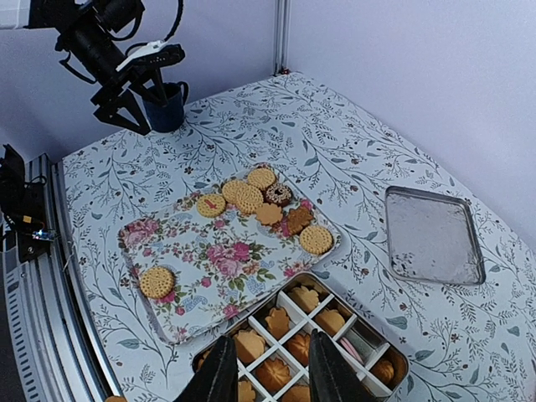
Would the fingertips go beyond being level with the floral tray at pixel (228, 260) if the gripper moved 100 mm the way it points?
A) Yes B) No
B
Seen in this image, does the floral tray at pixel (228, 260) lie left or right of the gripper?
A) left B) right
A
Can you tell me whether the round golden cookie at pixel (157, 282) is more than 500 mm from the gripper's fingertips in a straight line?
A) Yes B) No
B
